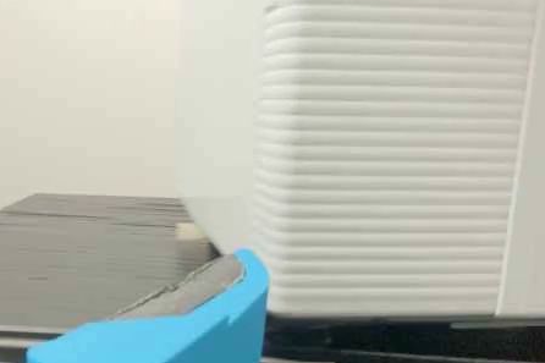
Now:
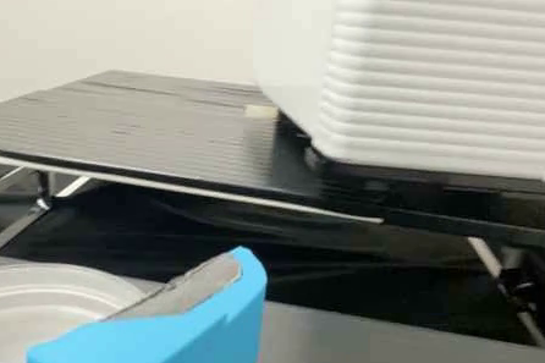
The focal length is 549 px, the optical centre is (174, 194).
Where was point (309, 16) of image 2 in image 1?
[228, 150]
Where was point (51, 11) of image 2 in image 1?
out of view
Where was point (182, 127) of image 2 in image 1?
[110, 262]
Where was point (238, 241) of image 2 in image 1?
out of view
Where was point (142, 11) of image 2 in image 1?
[65, 133]
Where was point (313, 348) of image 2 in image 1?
out of view
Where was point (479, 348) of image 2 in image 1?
out of view
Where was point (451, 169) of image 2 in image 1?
[398, 312]
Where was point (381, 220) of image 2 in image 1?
out of view
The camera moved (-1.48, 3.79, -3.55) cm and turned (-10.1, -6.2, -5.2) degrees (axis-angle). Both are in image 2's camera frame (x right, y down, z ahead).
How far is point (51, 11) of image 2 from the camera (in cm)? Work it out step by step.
In image 1: out of view, so can't triangulate
Estimated depth ≈ 110.8 cm
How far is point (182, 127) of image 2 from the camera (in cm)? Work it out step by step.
In image 1: (110, 262)
Lens distortion: small
Without the rotation = (110, 262) rotated by (10.1, 6.2, 5.2) degrees = (169, 161)
Parallax in y = 161 − 127 = 34 px
Pixels from centre = 161 − 194 = -33 px
Depth = (focal length × move down − pixels from centre × move ahead) ÷ parallax = (549 × 3.79 − (-33) × (-3.55)) ÷ 34 = (2080.71 − 117.15) ÷ 34 = 1963.56 ÷ 34 = 57.8 cm
